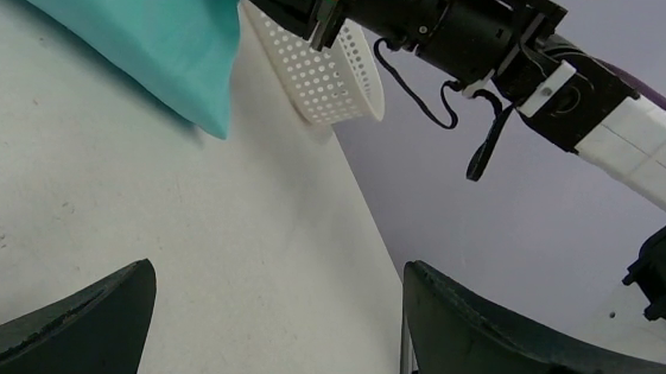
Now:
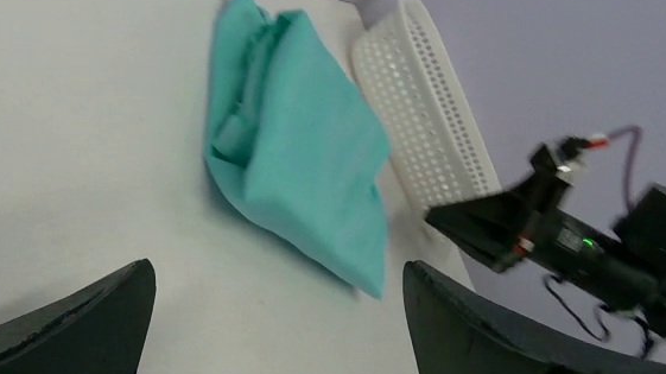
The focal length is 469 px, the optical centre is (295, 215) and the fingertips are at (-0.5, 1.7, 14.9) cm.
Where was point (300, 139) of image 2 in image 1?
out of view
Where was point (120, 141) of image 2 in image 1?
out of view
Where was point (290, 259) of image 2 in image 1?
[85, 64]
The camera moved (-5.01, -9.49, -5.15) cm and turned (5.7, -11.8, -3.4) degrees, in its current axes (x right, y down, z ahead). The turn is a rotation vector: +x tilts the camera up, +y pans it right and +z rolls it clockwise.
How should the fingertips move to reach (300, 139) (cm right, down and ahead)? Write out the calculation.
Same point in image 1: out of view, so can't triangulate
Estimated depth ≈ 29.1 cm
Right of the camera = (x − centre x) × depth ÷ focal length = (300 − 295) × 29.1 ÷ 469 = 0.3 cm
Down from the camera = (y − centre y) × depth ÷ focal length = (139 − 215) × 29.1 ÷ 469 = -4.7 cm
From the fingertips = (right, down, depth) − fingertips = (0.3, -4.7, 29.1) − (-0.5, 1.7, 14.9) = (0.8, -6.4, 14.2) cm
If I closed now, would that point be between the fingertips? no
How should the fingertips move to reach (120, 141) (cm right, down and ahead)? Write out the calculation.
Same point in image 1: out of view, so can't triangulate
Estimated depth ≈ 24.2 cm
Right of the camera = (x − centre x) × depth ÷ focal length = (120 − 295) × 24.2 ÷ 469 = -9.0 cm
Down from the camera = (y − centre y) × depth ÷ focal length = (141 − 215) × 24.2 ÷ 469 = -3.8 cm
From the fingertips = (right, down, depth) − fingertips = (-9.0, -3.8, 24.2) − (-0.5, 1.7, 14.9) = (-8.5, -5.5, 9.3) cm
If I closed now, would that point be between the fingertips? no
